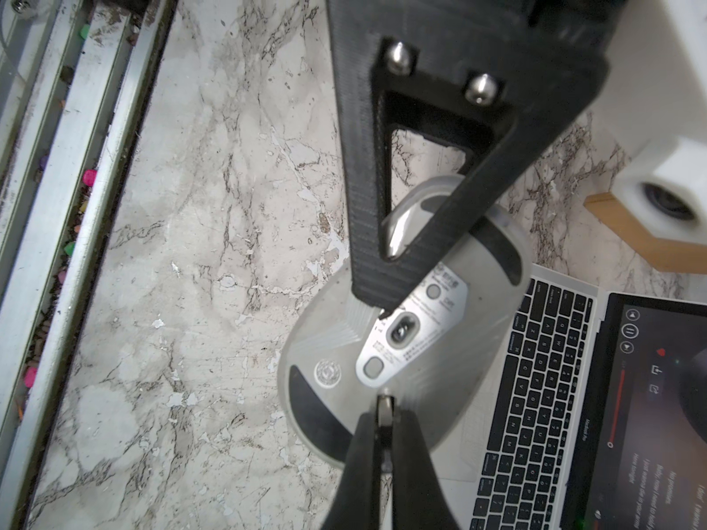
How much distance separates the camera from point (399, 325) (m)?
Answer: I'd estimate 0.093 m.
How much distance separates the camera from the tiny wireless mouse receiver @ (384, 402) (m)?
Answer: I'd estimate 0.093 m.
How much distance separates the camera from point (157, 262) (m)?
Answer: I'd estimate 0.252 m.
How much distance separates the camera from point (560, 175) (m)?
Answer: I'd estimate 0.321 m.
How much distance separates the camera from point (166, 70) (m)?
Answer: I'd estimate 0.253 m.
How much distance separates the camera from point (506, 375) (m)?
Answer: I'd estimate 0.299 m.
